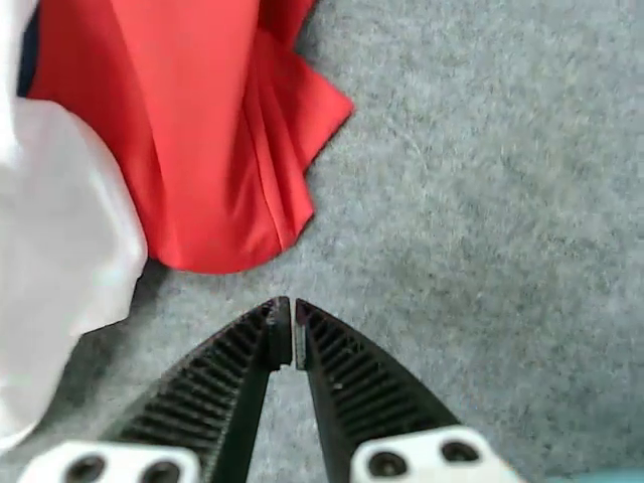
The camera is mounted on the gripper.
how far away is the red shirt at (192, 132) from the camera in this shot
The camera is 191 mm from the red shirt at (192, 132).
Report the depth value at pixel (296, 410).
Approximately 211 mm.
